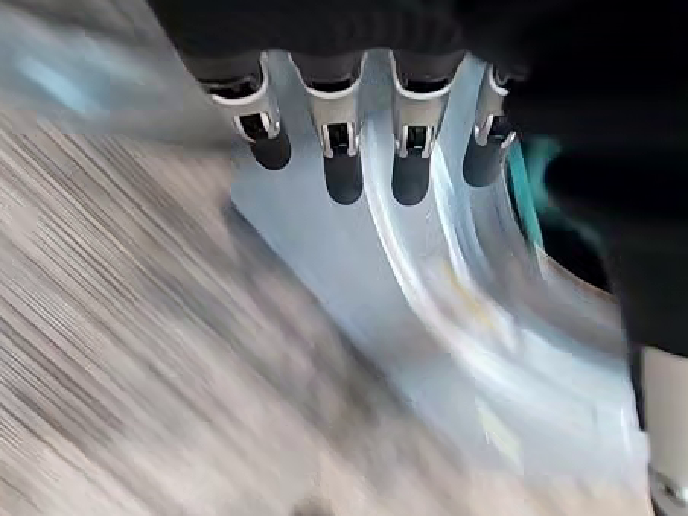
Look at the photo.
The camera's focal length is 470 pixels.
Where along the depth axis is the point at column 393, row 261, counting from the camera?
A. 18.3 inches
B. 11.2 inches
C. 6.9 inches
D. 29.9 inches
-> A. 18.3 inches
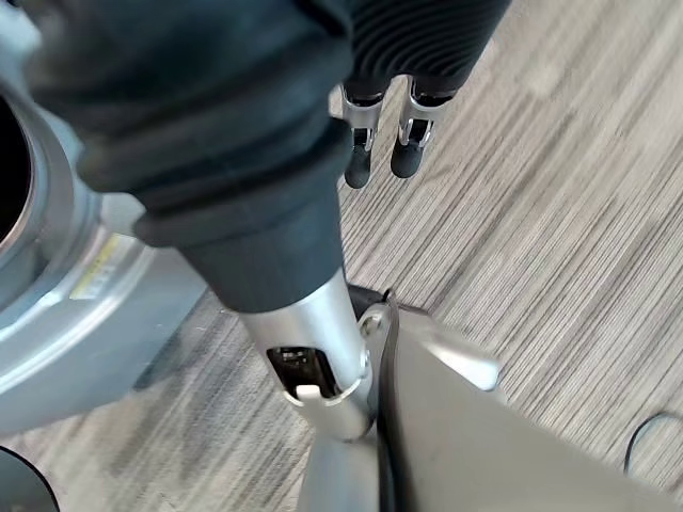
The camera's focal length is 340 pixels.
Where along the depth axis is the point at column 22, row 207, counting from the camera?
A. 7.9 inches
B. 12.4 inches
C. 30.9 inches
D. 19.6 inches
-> B. 12.4 inches
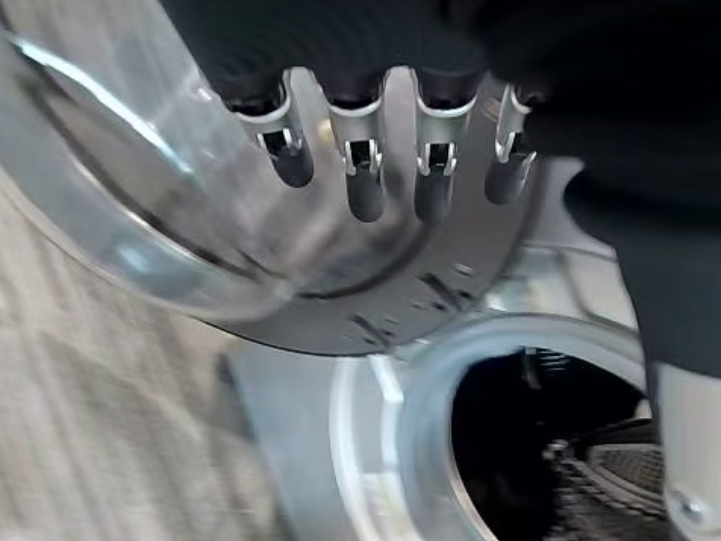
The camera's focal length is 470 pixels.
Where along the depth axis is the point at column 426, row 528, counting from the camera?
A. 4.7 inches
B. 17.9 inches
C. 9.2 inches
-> B. 17.9 inches
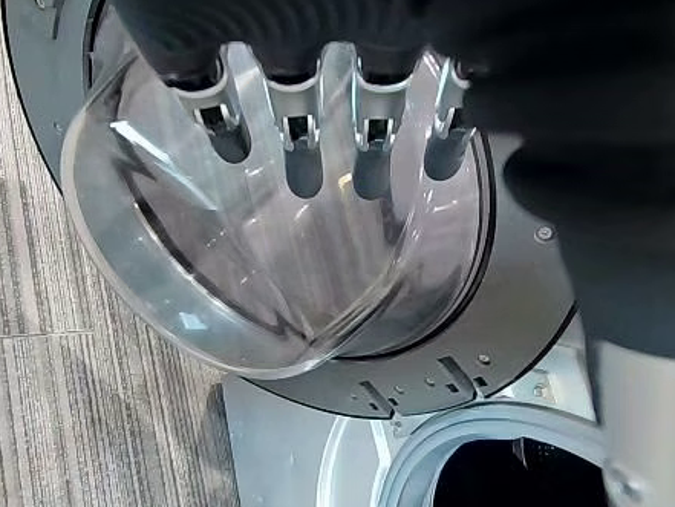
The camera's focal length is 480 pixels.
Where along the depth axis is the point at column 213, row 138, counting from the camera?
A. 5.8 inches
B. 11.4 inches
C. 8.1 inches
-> A. 5.8 inches
